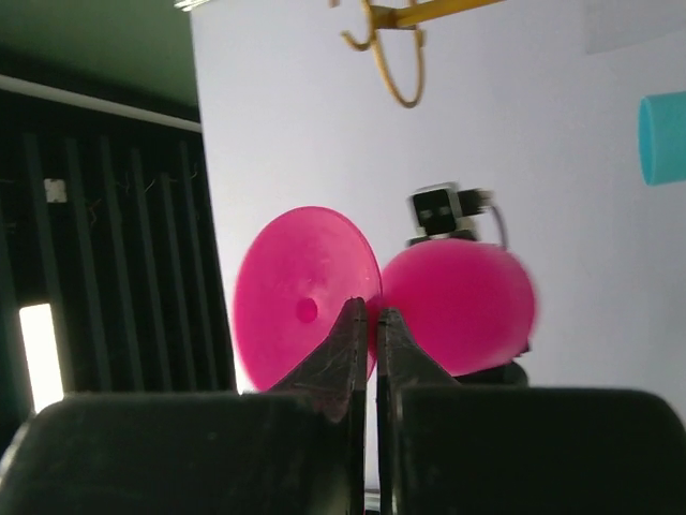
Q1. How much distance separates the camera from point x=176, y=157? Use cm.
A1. 235.0 cm.

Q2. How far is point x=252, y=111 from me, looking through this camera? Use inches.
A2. 36.6 in.

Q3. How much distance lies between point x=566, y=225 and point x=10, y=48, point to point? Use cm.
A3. 166.1 cm.

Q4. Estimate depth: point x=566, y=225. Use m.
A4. 0.704 m.

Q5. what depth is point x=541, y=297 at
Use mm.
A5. 733 mm.

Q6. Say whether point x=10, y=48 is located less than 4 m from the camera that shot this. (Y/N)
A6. Y.

